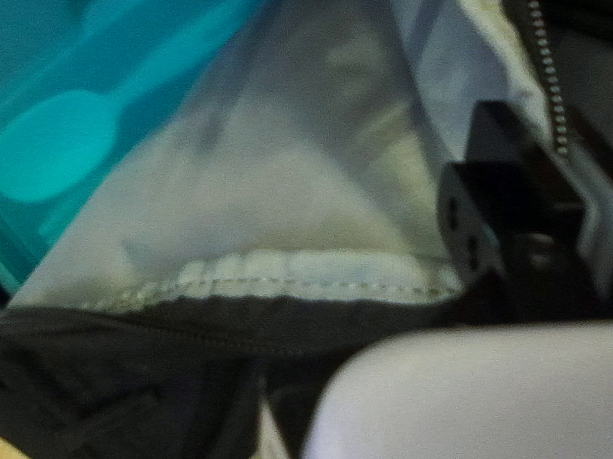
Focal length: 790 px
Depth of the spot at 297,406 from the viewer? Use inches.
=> Approximately 3.8 in.
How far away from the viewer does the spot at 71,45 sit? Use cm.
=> Approximately 27.6 cm.
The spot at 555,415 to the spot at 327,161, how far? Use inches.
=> Approximately 4.8 in.
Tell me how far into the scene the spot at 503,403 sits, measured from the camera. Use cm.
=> Approximately 7.7 cm.
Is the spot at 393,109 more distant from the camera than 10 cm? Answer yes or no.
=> Yes.
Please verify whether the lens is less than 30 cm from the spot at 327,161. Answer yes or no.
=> Yes.
